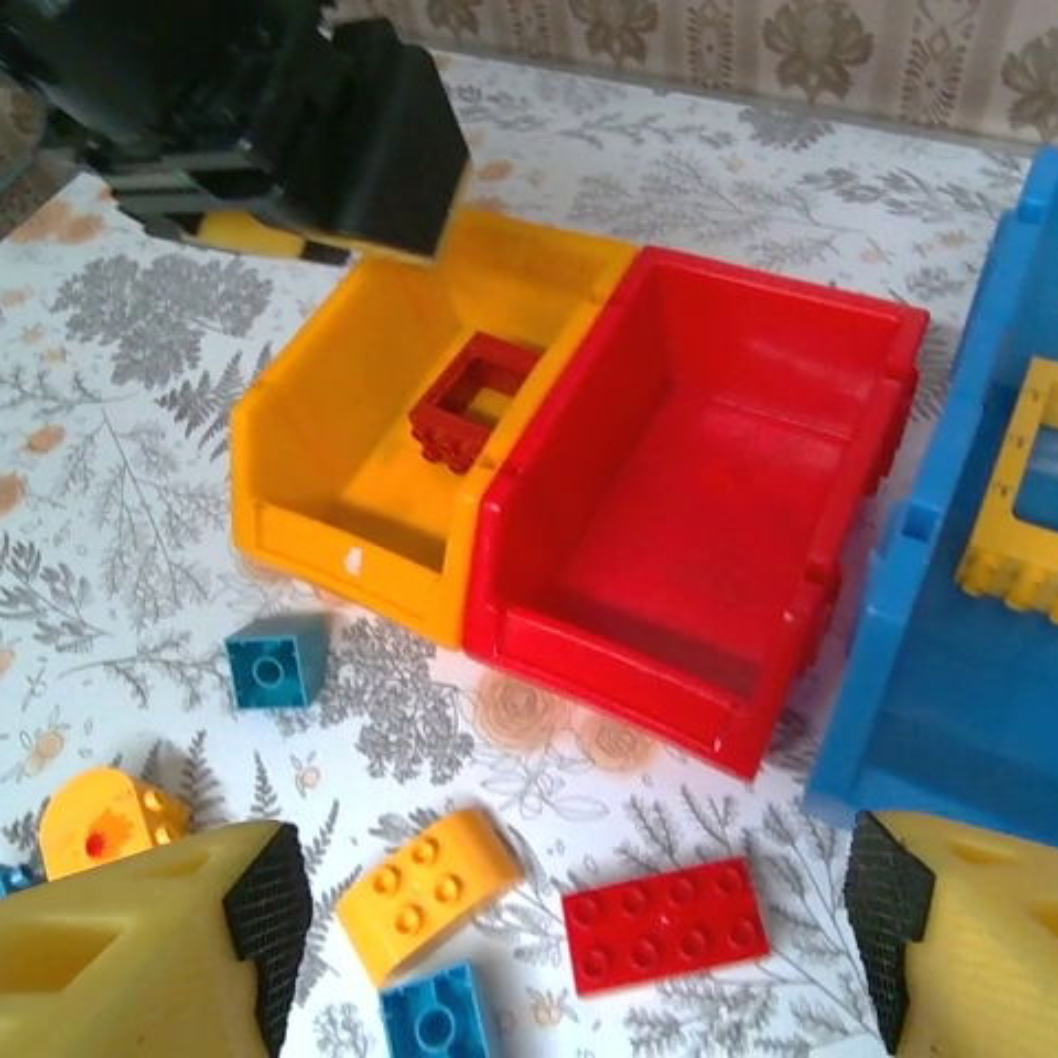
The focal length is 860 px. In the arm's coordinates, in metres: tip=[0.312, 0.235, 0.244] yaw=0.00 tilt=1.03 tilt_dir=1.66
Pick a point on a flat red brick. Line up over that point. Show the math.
Flat red brick: at (666, 920)
Where the gripper would land: (684, 1016)
Gap right in the picture ≈ -0.003 m
Gap up in the picture ≈ 0.027 m
Picture right, in the arm's axes = (cos(yaw), sin(yaw)) = (cos(0.00), sin(0.00)) = (1.000, 0.000)
Picture up, in the arm's axes = (-sin(yaw), cos(yaw)) = (0.000, 1.000)
Move = gap right × picture right + gap up × picture up = -0.003 × (1.000, 0.000) + 0.027 × (0.000, 1.000) = (-0.003, 0.027) m
Goal = tip + move = (0.312, 0.235) + (-0.003, 0.027) = (0.309, 0.262) m
Distance to move = √((-0.003)² + 0.027²) = 0.027 m
Lined up to begin with (within 0.02 m)? 0.027 ≥ 0.02, so no
